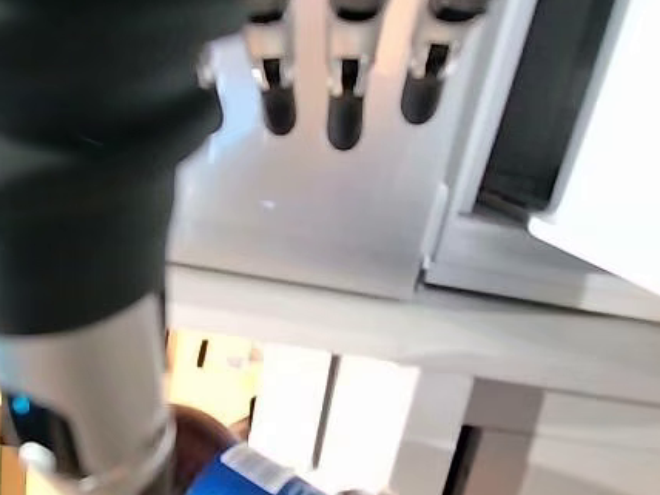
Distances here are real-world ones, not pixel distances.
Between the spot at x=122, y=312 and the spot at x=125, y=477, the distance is 9.5cm.
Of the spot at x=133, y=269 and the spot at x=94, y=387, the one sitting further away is the spot at x=94, y=387.
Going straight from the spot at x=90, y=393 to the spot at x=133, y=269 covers 5.1cm.
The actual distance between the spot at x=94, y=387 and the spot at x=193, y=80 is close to 8.2cm.
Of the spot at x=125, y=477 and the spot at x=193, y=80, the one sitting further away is the spot at x=125, y=477.
